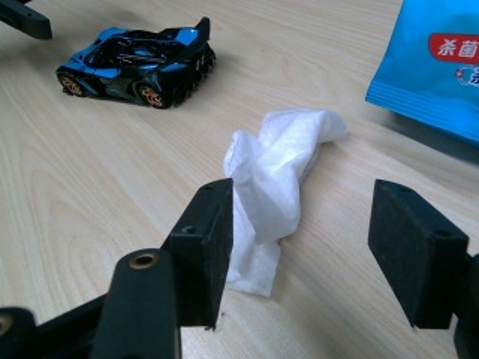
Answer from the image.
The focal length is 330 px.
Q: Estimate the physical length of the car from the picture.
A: About 0.127 meters.
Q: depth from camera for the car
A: About 0.227 meters.
